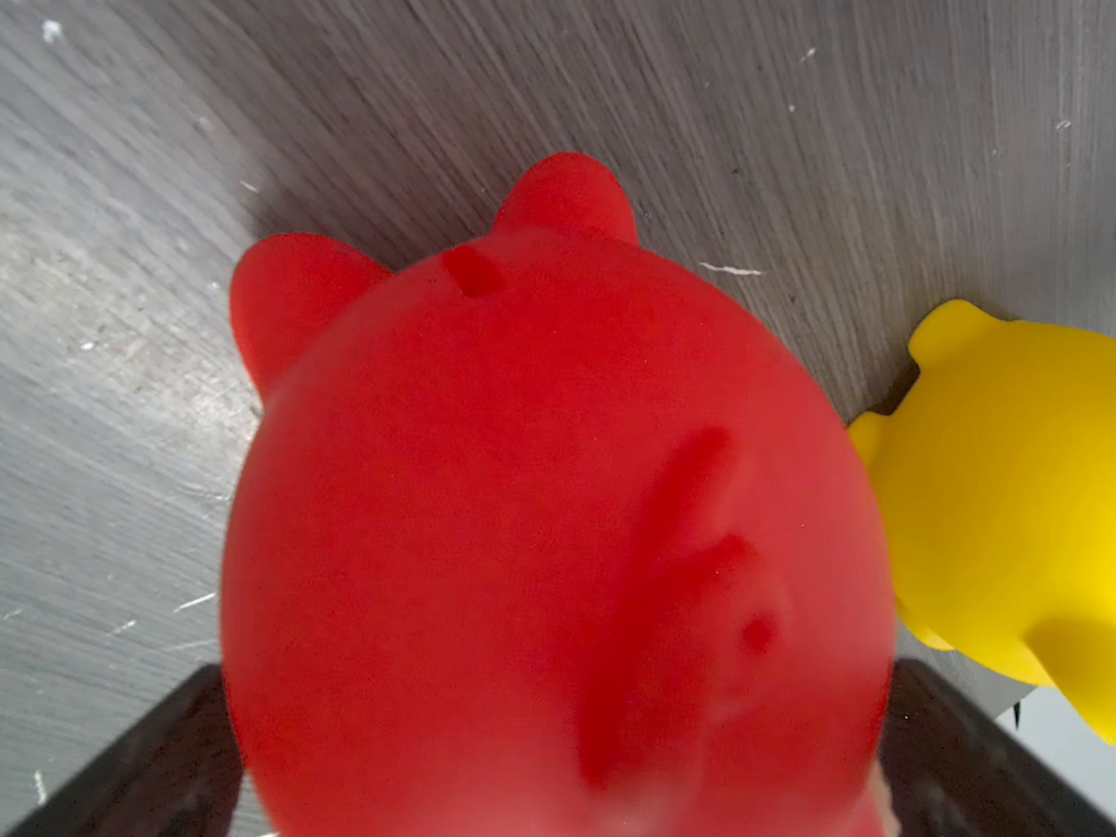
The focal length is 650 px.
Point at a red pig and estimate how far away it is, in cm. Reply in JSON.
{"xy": [559, 579], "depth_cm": 7.1}
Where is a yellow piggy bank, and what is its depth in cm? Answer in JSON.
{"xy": [1068, 466], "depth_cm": 18.5}
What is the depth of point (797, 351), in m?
0.216
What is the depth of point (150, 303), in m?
0.131
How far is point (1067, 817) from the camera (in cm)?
6.6
